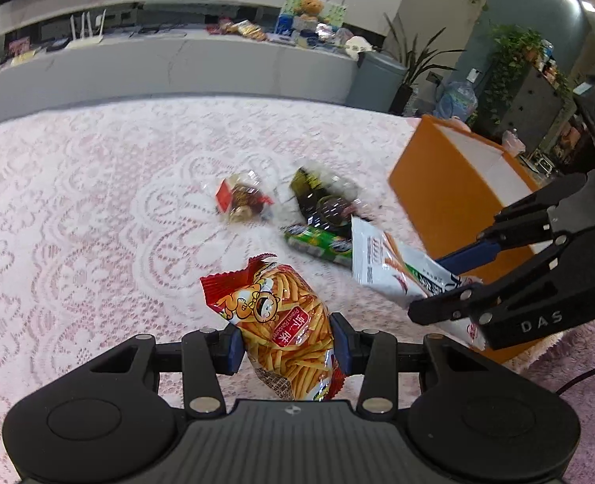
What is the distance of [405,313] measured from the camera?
26.3 centimetres

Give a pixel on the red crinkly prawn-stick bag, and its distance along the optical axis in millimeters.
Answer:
(286,329), 131 millimeters

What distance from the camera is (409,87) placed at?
1667mm

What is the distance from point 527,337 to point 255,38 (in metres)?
1.588

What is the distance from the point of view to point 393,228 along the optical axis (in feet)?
1.118

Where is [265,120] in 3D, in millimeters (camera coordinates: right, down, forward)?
(-50, -191, 431)

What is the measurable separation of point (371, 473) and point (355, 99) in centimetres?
171.0

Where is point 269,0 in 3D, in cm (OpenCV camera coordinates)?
(-14.5, -132.3, 119.4)

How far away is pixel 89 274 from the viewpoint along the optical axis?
201 mm

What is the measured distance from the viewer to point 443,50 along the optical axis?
1633 mm

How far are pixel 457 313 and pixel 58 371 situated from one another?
0.882 ft

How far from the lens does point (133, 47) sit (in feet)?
3.186

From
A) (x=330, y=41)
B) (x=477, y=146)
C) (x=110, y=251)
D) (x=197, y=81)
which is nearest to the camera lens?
(x=110, y=251)

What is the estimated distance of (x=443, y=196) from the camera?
304mm

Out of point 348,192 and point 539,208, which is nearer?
point 539,208

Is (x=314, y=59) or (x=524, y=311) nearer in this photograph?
(x=524, y=311)

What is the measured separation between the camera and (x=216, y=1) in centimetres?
112.7

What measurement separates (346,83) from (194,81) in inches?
33.02
